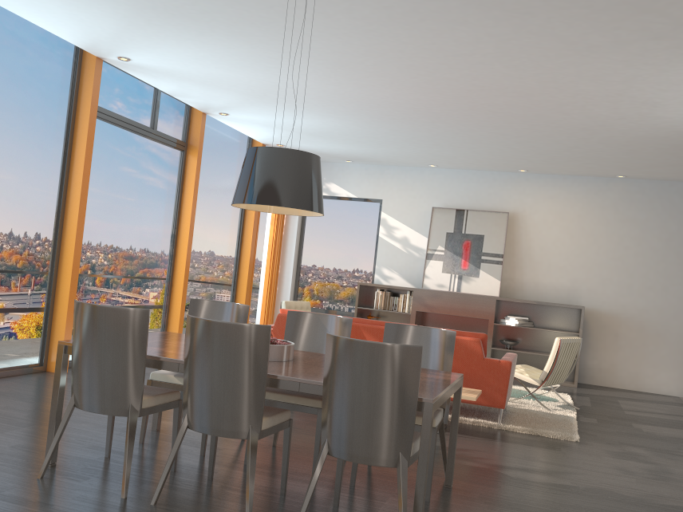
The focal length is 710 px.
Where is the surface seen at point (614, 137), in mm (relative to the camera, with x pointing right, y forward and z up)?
(3131, 8175, 1358)

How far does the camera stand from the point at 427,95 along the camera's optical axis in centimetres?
717

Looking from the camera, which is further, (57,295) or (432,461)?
(57,295)

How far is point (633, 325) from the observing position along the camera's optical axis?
1062 centimetres

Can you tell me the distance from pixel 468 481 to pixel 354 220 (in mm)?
7707

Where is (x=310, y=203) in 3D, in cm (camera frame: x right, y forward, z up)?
(-18, 411, 30)

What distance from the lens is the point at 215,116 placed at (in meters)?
9.29

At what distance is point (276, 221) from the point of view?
12.0 meters

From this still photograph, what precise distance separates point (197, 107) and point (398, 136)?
8.62 ft

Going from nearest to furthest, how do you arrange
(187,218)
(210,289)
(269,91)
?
(269,91) < (187,218) < (210,289)

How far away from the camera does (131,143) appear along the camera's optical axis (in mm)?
7983

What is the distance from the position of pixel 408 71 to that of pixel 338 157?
203 inches

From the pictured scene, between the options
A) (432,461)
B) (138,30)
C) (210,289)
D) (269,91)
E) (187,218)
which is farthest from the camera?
(210,289)

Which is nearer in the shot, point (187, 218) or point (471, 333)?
point (471, 333)

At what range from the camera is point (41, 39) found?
21.3 feet

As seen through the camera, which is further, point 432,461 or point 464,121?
point 464,121

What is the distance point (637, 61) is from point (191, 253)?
6071 mm

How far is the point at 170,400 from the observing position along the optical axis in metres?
4.04

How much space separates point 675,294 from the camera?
34.4 ft

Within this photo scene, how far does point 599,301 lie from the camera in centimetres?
1077

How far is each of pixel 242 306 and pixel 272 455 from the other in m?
1.07

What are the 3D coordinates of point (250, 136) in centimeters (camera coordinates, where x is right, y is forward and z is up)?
(-134, 1047, 177)

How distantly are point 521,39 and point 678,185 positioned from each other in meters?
6.39
